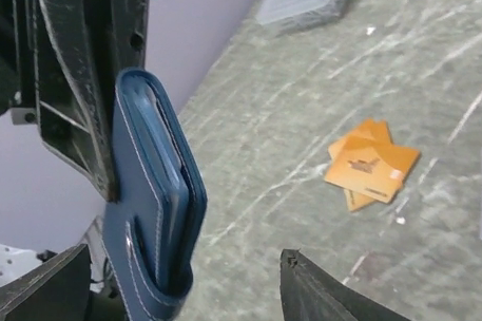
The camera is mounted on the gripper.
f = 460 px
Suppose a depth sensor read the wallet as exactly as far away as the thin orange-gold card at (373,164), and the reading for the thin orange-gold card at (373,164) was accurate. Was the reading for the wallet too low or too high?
too high

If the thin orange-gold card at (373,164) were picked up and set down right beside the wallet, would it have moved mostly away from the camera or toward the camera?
toward the camera

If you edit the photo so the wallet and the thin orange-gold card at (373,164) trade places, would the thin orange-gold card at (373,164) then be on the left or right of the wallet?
left

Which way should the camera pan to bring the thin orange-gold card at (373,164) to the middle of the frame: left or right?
right

